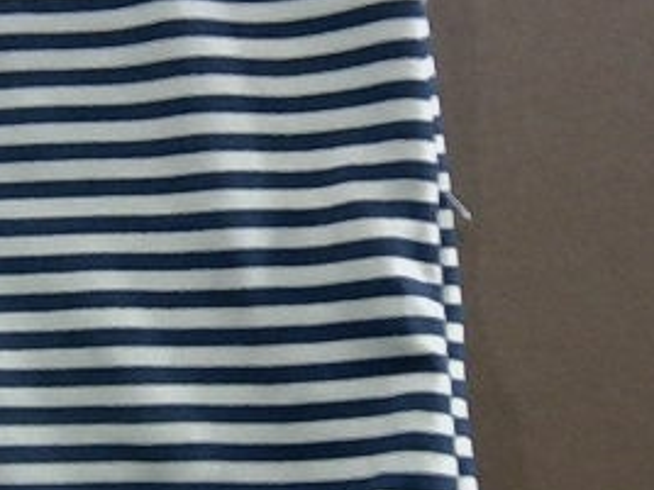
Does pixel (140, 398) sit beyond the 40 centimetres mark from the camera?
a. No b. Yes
a
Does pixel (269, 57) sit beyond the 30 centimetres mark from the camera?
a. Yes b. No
b
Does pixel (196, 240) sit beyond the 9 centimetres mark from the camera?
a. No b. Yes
b
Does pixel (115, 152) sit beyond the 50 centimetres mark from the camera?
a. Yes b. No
b
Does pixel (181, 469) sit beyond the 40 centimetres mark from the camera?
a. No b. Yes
a
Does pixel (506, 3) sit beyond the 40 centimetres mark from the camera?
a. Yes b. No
b
